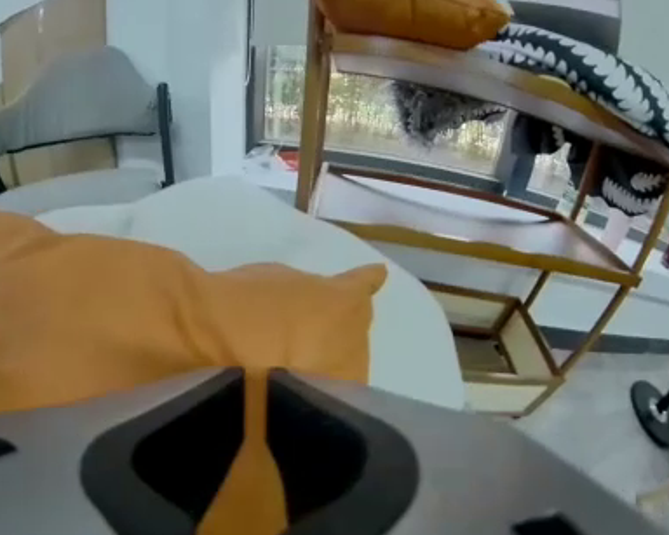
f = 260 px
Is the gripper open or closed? Closed on orange fabric
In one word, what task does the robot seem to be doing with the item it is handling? Moving
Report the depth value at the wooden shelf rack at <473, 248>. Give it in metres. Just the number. 0.357
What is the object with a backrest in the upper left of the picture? It is a grey chair.
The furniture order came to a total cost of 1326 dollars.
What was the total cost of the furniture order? The total cost was 1326 dollars.
